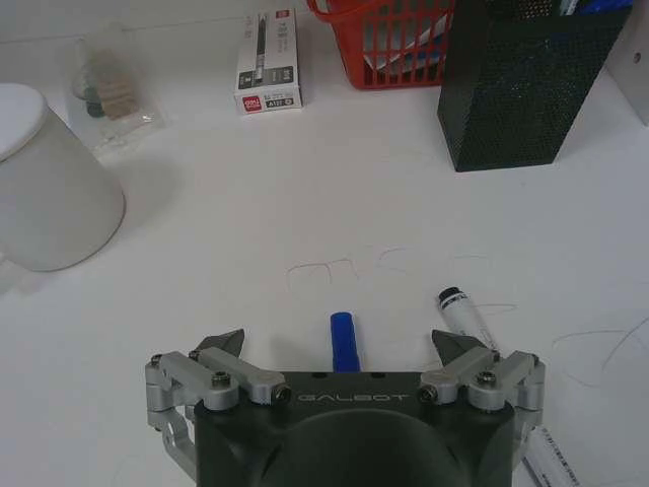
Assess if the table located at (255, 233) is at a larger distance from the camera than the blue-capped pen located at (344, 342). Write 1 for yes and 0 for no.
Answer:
1
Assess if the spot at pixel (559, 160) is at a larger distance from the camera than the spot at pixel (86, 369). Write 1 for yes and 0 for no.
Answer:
1
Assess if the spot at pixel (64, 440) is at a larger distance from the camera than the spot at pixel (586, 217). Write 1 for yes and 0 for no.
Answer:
0
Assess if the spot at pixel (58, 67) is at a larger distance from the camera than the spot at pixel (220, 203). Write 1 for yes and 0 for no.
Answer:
1
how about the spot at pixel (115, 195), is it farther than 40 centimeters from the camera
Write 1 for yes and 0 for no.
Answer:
0
